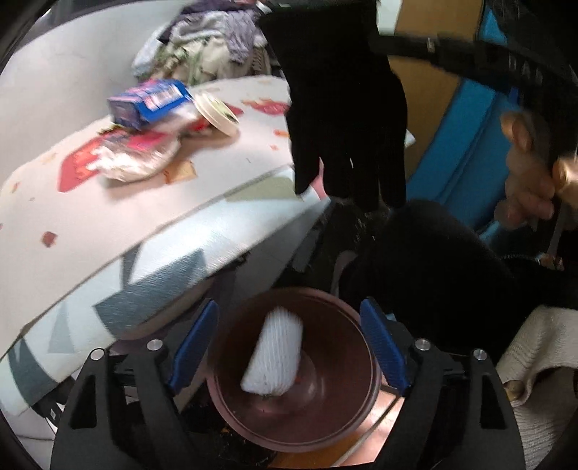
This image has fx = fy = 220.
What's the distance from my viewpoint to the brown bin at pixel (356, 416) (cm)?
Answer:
24.6 centimetres.
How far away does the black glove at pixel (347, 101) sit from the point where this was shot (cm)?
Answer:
12.4 centimetres.
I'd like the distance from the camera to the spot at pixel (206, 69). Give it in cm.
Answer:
64.6 centimetres.
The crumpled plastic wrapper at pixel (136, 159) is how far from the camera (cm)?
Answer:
19.7 centimetres.
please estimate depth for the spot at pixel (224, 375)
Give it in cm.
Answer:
28.7 centimetres.
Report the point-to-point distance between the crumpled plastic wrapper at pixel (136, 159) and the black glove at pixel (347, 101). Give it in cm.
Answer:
22.4 centimetres.
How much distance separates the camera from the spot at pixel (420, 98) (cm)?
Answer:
62.7 centimetres.
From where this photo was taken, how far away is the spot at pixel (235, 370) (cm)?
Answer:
34.7 centimetres.
